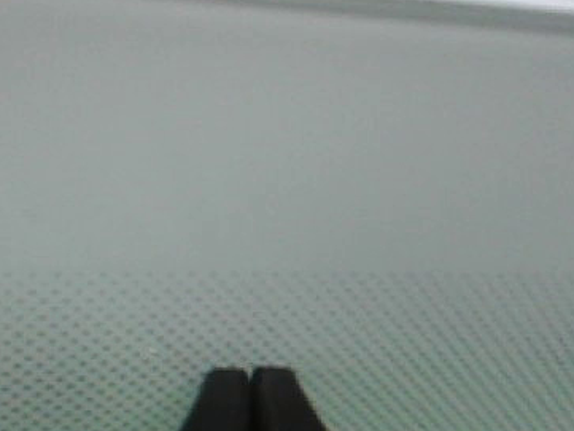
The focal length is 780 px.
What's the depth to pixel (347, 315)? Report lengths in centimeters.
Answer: Roughly 12.4 cm from the viewpoint.
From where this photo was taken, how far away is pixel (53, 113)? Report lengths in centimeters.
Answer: About 9.9 cm.
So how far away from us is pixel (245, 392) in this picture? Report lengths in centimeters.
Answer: Its depth is about 10.7 cm.
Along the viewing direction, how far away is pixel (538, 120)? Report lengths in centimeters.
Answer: I'd estimate 11.9 cm.
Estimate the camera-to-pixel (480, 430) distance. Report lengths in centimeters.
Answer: It's 14.3 cm away.
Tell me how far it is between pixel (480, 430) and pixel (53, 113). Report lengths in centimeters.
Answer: 9.3 cm or so.
